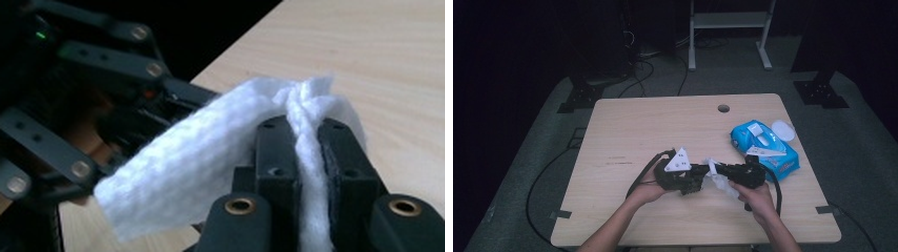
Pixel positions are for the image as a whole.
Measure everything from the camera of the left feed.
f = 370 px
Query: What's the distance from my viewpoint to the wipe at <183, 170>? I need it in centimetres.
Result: 9.9 centimetres
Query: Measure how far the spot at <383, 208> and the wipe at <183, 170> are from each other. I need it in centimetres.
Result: 5.2 centimetres
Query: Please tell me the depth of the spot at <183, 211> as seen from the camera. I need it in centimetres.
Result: 10.5 centimetres
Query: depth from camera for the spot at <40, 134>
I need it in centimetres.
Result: 13.4 centimetres
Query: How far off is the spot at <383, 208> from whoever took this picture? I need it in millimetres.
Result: 67 millimetres
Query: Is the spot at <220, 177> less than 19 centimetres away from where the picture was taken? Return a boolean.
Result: true
